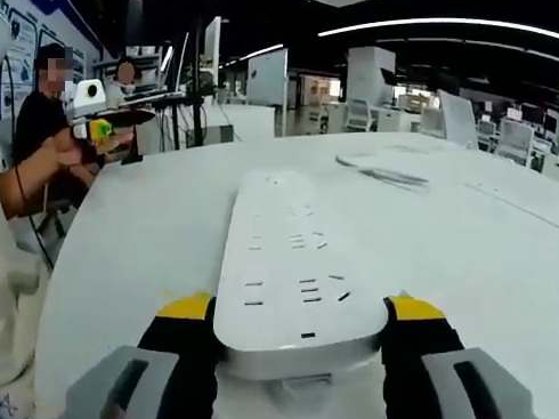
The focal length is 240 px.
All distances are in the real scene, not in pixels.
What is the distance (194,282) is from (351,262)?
0.349 ft

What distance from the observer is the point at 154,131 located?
5.258 feet

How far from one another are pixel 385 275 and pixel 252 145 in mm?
452

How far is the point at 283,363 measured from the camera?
0.072 meters

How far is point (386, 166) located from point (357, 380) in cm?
40.1

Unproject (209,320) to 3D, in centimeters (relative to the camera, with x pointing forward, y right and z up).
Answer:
(8.5, -2.8, -4.4)

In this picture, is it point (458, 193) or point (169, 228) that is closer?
point (169, 228)

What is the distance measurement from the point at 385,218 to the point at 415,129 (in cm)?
370.8

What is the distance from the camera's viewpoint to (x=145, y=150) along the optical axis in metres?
1.624

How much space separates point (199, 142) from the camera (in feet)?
3.519

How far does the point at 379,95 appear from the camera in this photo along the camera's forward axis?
5302mm

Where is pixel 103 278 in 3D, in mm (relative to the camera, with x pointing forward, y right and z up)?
(145, -138, -56)

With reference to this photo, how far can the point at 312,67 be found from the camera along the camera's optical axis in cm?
513.7

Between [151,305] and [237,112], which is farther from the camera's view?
[237,112]

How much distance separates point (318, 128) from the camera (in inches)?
189.88

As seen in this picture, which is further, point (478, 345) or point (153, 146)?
point (153, 146)

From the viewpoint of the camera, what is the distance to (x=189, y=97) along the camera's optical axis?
924mm

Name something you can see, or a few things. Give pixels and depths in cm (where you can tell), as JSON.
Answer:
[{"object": "power strip", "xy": [296, 256], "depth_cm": 11.9}, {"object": "seated person", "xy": [41, 119]}]
